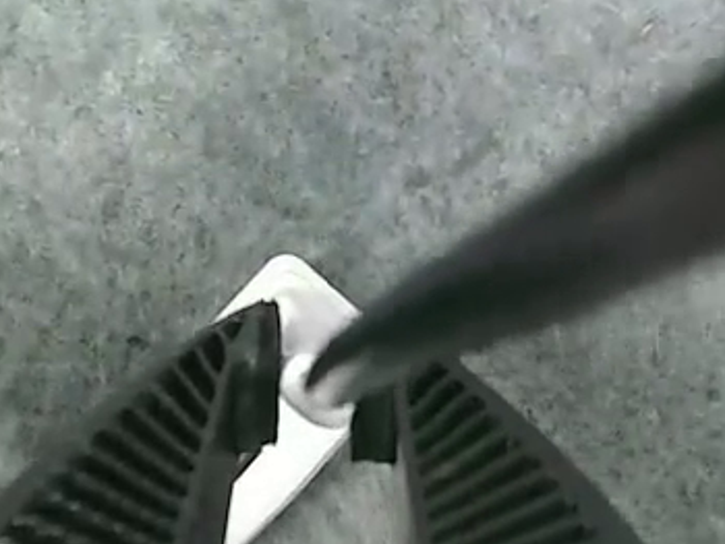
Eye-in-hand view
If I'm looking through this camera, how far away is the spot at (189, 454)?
10.3 cm.
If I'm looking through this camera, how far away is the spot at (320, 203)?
19.1 cm.
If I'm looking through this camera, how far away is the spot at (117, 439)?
10.1 cm.
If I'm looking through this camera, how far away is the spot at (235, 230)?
19.3 cm.
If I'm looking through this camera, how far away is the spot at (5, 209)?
20.1 cm.
